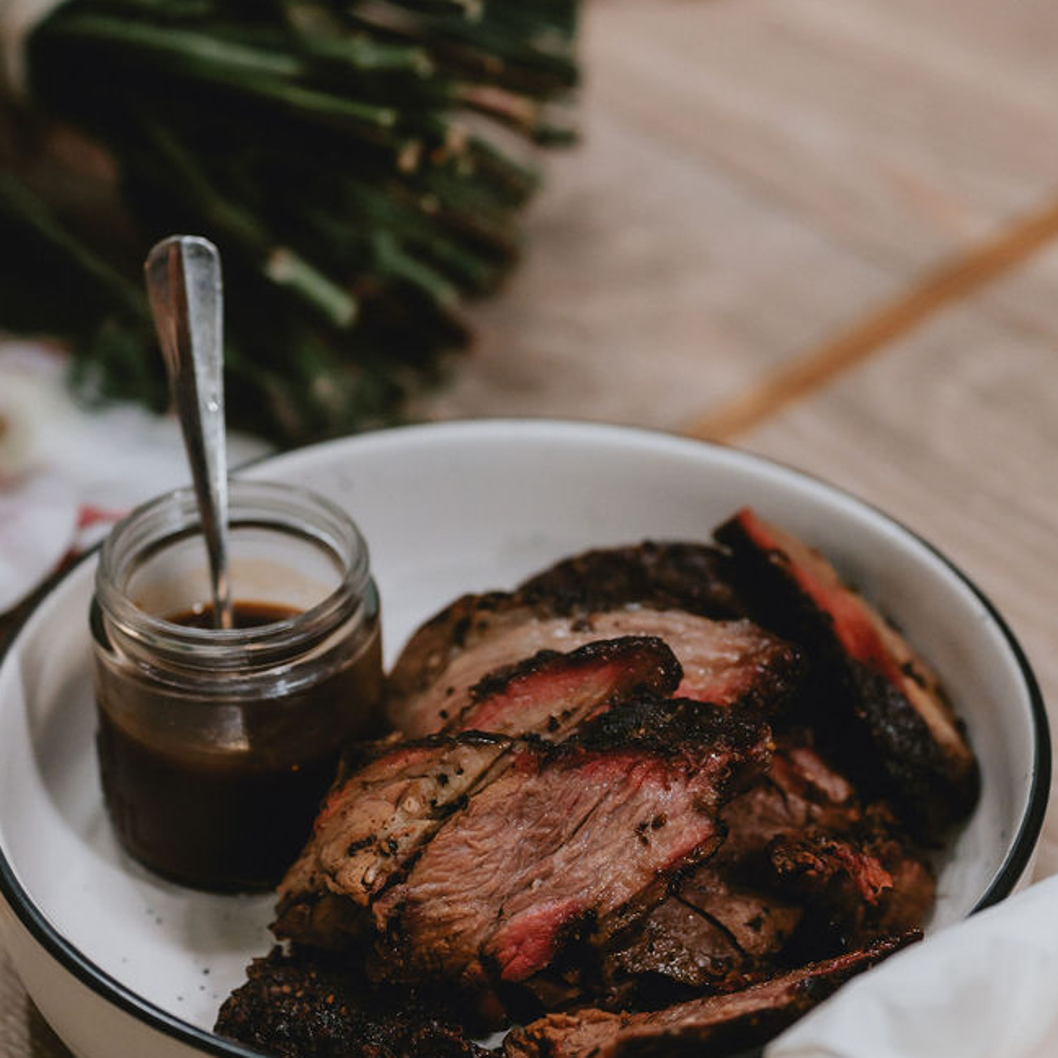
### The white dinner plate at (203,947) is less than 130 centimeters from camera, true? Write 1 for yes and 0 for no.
1

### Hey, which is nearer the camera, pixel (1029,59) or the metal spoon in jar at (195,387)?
The metal spoon in jar at (195,387) is the nearer one.

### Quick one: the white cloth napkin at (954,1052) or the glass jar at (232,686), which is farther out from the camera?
The more distant is the glass jar.

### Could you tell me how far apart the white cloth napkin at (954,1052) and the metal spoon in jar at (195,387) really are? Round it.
23 centimeters or so.

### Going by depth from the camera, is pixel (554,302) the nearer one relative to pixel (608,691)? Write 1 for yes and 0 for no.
0

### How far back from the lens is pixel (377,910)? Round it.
Roughly 66 centimeters from the viewpoint.

